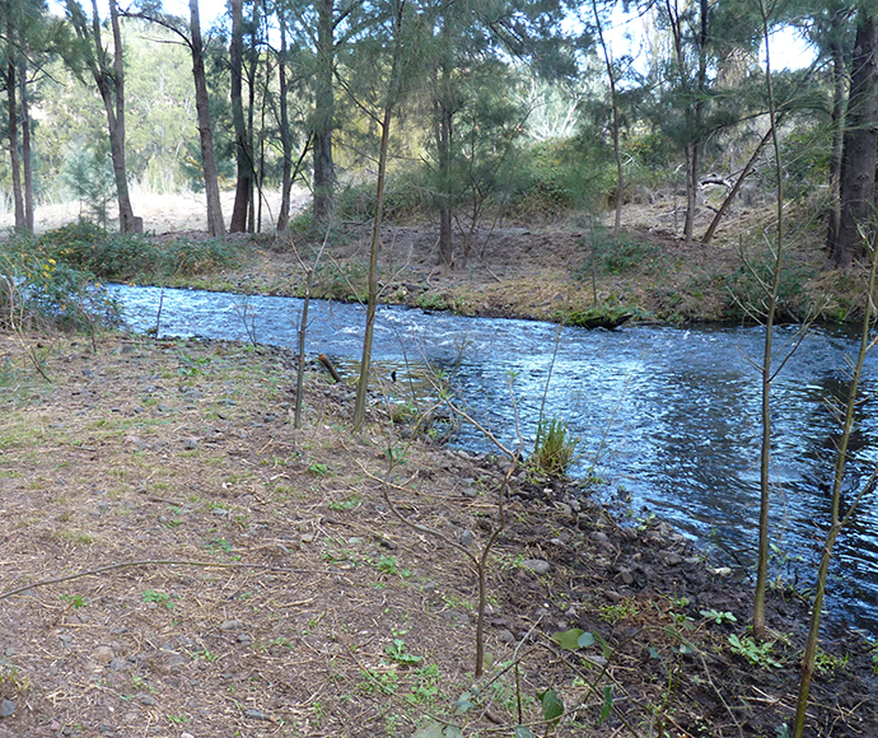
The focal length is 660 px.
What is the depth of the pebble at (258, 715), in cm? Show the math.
Edge pixels: (244, 712), (270, 717)
Actual size ~ 7.4 cm
Size in pixels = sqrt((270 - 244)**2 + (717 - 712)**2) = 26 px
Depth = focal length * actual size / size in pixels = 660 * 7.4 / 26 = 187.8 cm
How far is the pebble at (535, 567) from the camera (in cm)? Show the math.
Edge pixels: (523, 560), (549, 571)
Actual size ~ 13.7 cm
Size in pixels = sqrt((549 - 523)**2 + (571 - 560)**2) = 28 px
Depth = focal length * actual size / size in pixels = 660 * 13.7 / 28 = 322.9 cm
